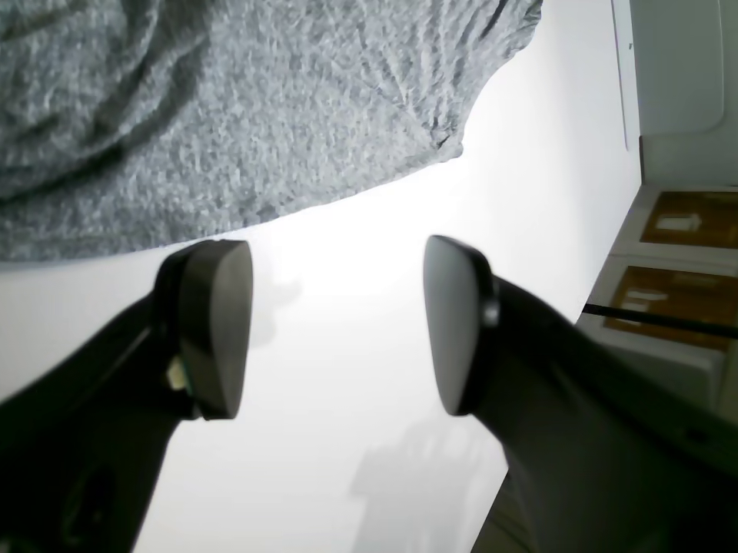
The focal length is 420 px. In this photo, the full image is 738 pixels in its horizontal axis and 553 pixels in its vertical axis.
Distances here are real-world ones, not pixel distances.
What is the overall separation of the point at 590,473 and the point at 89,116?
19.0cm

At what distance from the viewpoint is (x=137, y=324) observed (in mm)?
76

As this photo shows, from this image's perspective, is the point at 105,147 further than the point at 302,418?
No

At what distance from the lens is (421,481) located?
0.407 m

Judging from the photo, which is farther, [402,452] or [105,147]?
[402,452]

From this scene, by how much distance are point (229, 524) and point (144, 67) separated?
0.243 metres

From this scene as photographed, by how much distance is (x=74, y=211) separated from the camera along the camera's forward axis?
6.18 inches

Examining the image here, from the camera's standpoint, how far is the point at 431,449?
41.0 centimetres

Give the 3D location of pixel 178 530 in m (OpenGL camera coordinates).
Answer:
(-0.102, -0.136, -0.215)

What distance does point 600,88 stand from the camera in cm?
54.1

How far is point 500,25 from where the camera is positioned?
0.351 m

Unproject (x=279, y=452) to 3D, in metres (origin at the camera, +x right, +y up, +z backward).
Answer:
(-0.057, -0.110, -0.260)

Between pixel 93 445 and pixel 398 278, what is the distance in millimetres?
270

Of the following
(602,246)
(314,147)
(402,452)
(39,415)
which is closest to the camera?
(39,415)

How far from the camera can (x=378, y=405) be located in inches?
13.07

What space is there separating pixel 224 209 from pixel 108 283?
0.203 ft

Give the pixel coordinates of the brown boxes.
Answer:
(686,295)

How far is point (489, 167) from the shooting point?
15.06 inches
